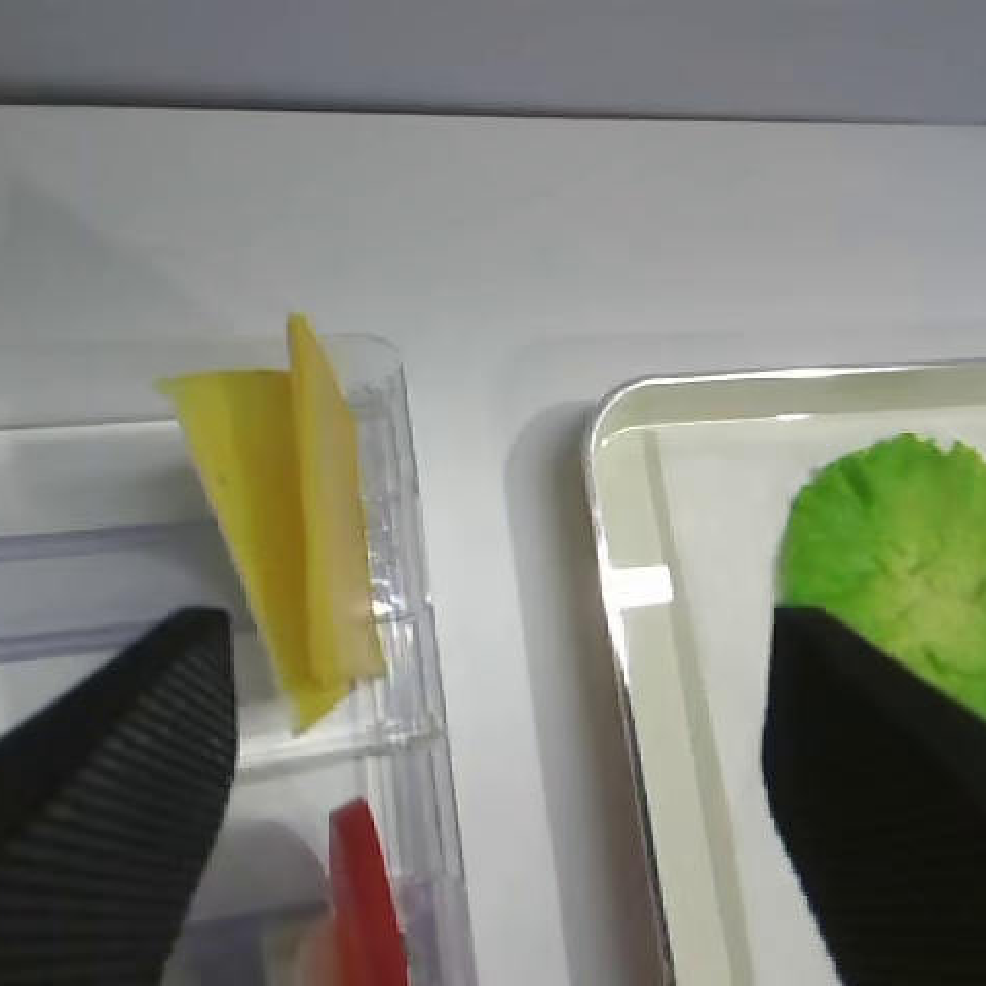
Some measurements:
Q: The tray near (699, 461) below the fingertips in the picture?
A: no
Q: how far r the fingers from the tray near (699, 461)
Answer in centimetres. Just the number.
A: 23.2
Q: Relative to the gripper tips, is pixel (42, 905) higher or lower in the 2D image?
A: lower
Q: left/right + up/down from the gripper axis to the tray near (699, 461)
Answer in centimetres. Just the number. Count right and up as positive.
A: 6.9, -6.0
